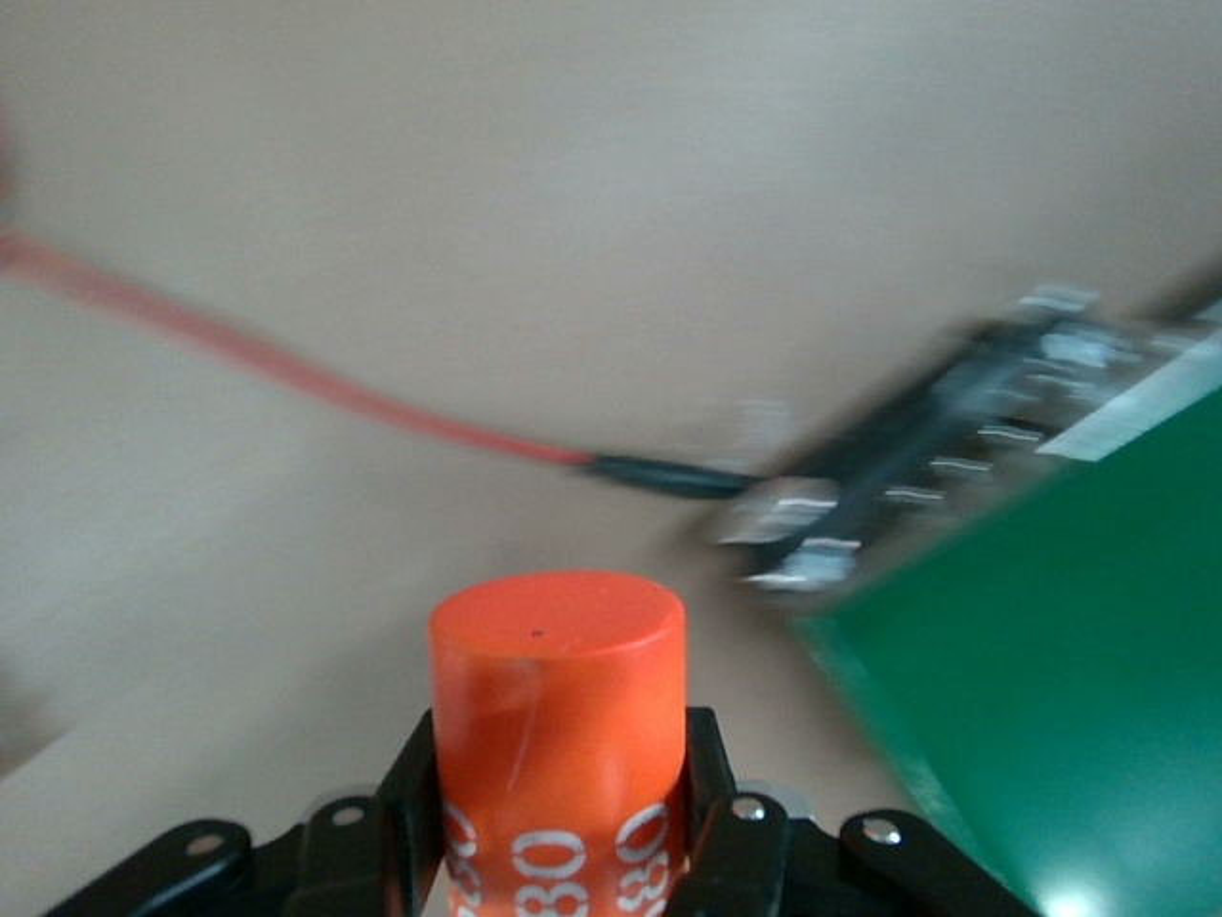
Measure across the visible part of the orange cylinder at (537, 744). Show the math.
Actual size ≈ 4.3 cm
Opposite edges: (438, 744), (684, 744)
Size in the image = 684 - 438 = 246 px
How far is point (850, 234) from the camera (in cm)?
23.7
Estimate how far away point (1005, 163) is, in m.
0.235
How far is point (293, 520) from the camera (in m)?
0.246
